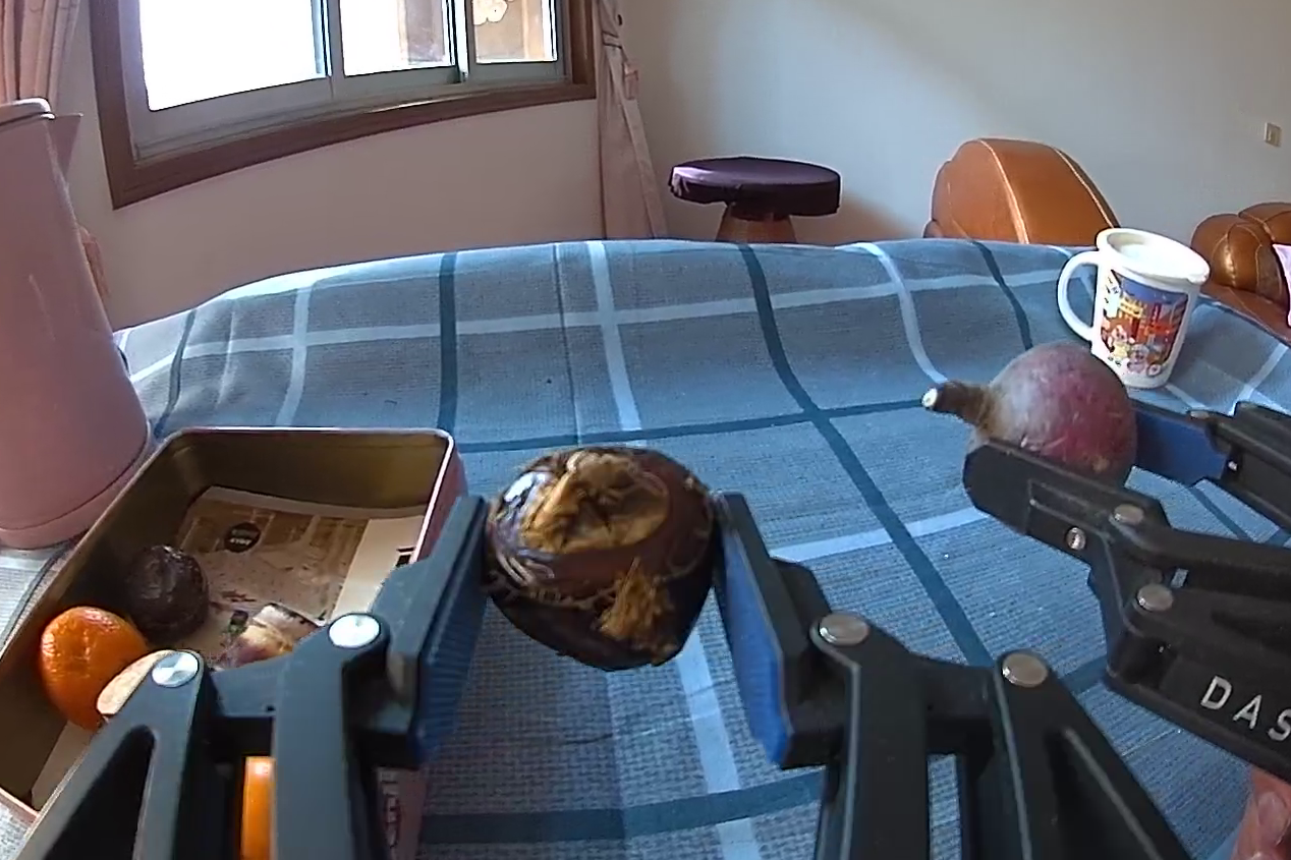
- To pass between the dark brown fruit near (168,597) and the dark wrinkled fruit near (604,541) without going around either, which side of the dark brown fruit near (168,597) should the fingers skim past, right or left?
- right
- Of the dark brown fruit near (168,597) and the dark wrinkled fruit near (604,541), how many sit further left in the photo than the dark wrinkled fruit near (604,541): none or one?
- one
